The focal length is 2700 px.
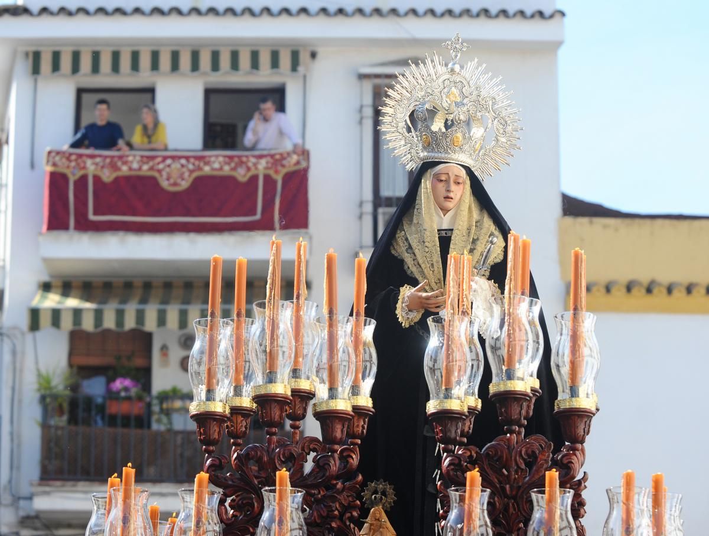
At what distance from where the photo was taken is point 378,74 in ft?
90.1

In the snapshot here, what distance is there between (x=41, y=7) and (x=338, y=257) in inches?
163

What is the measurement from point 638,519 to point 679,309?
19.6m

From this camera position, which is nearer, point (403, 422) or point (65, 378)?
point (403, 422)

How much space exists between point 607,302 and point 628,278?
13.3 inches

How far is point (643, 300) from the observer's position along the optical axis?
2685 cm

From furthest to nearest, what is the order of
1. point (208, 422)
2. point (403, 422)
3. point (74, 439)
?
point (74, 439) → point (403, 422) → point (208, 422)

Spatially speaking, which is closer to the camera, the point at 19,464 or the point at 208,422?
the point at 208,422

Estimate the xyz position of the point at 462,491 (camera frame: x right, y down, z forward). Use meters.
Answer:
(0.30, 0.63, 7.55)

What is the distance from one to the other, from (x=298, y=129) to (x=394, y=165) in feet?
3.52

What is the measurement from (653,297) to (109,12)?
243 inches

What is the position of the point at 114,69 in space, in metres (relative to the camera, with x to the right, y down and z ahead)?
(-2.45, -2.03, 27.56)

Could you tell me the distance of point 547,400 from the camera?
9757 mm

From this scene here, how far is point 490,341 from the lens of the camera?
324 inches

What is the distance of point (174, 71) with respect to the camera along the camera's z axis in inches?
1084

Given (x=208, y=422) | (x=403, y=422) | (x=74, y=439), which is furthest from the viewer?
(x=74, y=439)

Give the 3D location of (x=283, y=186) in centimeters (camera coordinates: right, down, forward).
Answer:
(-70, -80, 2646)

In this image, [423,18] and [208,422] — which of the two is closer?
[208,422]

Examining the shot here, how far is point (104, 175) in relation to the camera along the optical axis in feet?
86.8

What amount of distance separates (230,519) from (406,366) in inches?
68.0

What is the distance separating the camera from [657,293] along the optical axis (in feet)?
88.3

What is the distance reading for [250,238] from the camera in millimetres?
26129

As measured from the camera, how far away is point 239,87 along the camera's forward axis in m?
27.9
